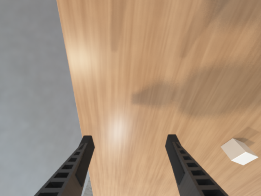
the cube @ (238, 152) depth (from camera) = 6 inches
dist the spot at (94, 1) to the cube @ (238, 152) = 11 inches
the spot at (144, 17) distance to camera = 4 inches
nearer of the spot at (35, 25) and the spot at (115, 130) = the spot at (115, 130)
